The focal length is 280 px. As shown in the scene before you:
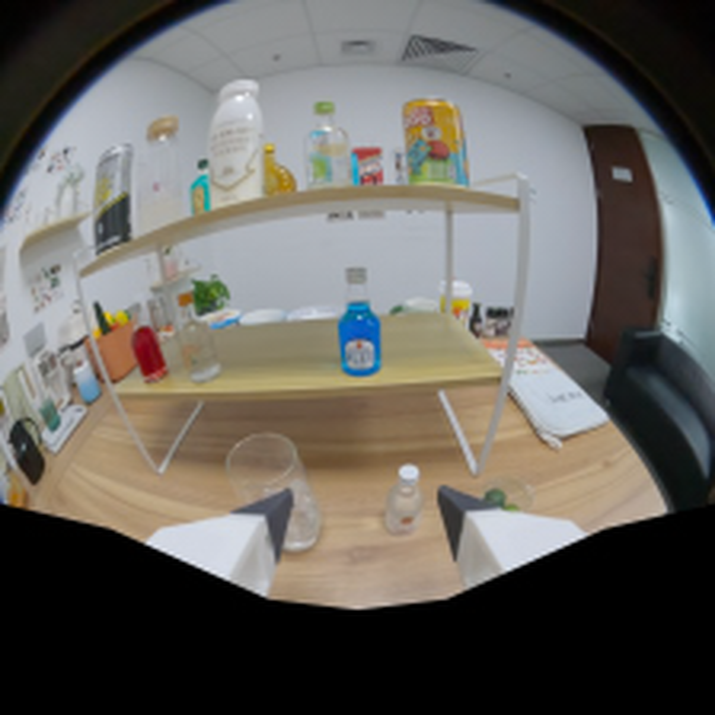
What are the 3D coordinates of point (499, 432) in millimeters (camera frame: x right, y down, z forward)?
(226, 117, 394)

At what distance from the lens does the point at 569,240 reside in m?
1.807

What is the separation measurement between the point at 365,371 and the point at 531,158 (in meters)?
2.566

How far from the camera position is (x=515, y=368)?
562 millimetres

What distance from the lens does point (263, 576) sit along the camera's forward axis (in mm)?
74

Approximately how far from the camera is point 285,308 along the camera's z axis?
2.108 m

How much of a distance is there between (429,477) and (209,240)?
2191 millimetres

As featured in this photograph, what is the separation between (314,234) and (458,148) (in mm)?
1872

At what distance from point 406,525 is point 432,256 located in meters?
1.995

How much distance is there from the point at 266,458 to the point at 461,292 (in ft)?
1.950

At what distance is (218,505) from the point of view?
11.70 inches

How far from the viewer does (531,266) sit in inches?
76.54

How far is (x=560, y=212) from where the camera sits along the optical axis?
1.695 m

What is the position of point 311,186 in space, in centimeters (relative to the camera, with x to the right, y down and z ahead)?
(-3.9, -14.4, 19.7)

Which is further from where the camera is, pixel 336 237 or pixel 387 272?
pixel 387 272

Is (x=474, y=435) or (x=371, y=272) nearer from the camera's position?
(x=474, y=435)

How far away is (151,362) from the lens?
0.267m

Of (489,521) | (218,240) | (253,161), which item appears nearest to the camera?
(489,521)

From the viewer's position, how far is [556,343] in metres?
2.216

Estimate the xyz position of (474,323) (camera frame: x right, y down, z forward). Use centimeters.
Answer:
(31.3, -9.6, 70.2)

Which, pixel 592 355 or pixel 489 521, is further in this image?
pixel 592 355

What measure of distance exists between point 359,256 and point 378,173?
25.46 inches

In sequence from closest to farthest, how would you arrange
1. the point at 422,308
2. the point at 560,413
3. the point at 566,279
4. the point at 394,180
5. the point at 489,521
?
the point at 489,521, the point at 560,413, the point at 422,308, the point at 394,180, the point at 566,279
